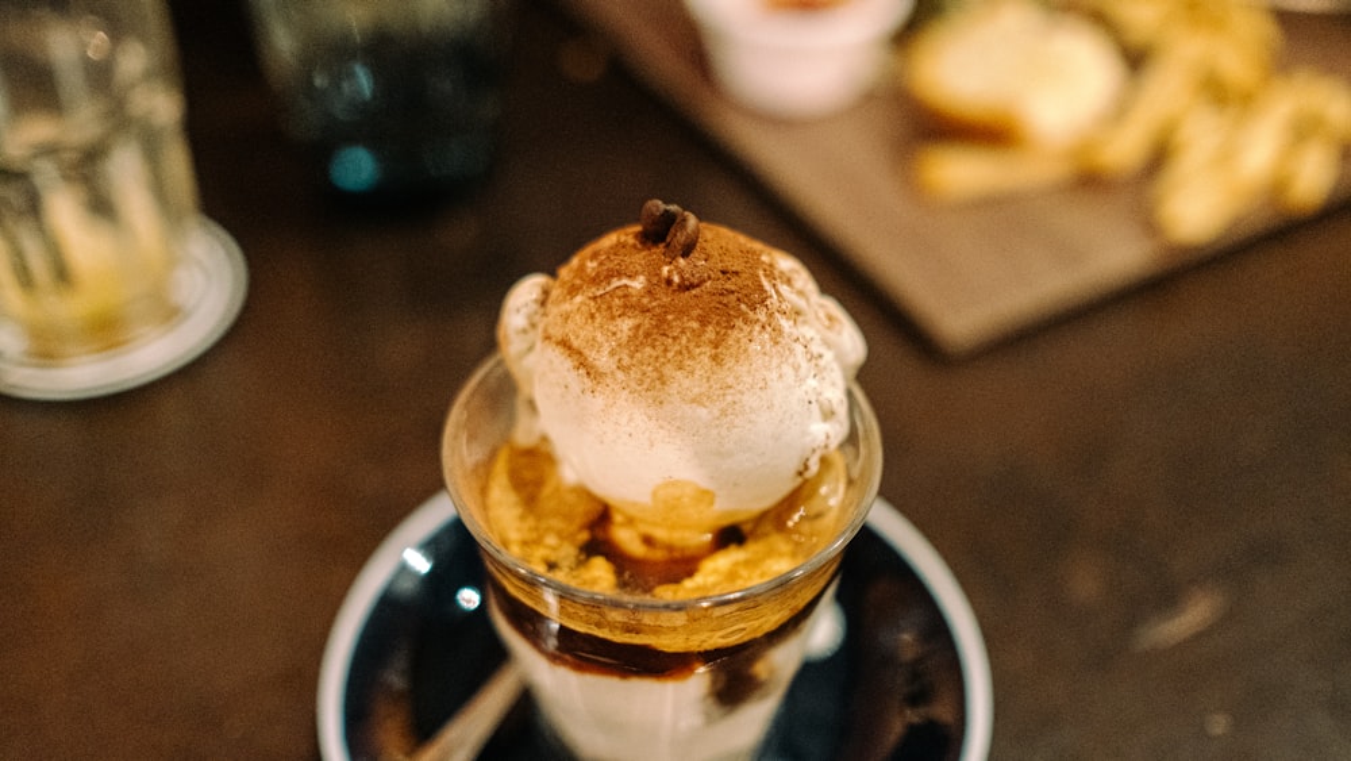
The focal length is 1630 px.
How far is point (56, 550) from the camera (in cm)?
36.7
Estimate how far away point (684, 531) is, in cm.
31.0
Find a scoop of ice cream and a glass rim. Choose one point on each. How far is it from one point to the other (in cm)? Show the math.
Scoop of ice cream: pixel (681, 369), depth ≈ 28.6 cm
Glass rim: pixel (643, 603), depth ≈ 27.5 cm
Offset in the image plane ≈ 4.0 cm
Depth offset = 28.6 − 27.5 = 1.1 cm
Straight-line distance = √(offset in the image plane² + depth offset²) = √(4.0² + 1.1²) = 4.1 cm
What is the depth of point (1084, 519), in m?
0.386
